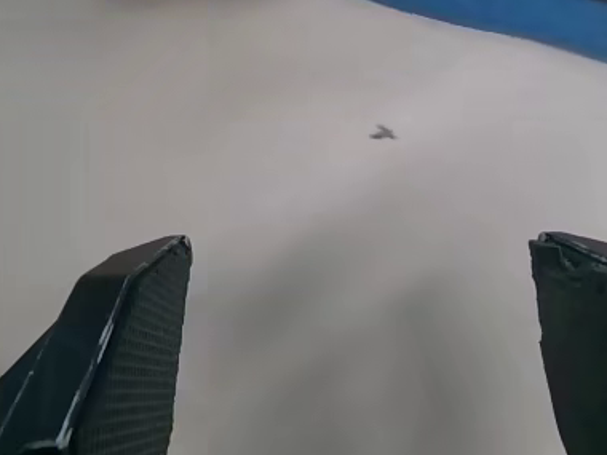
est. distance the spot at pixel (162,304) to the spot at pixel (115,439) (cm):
2.3
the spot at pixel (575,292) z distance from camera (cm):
8.3
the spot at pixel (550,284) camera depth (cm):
9.4
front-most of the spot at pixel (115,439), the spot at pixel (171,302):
spot at pixel (115,439)
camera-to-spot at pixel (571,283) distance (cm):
8.5
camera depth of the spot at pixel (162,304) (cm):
8.7
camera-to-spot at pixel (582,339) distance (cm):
8.1
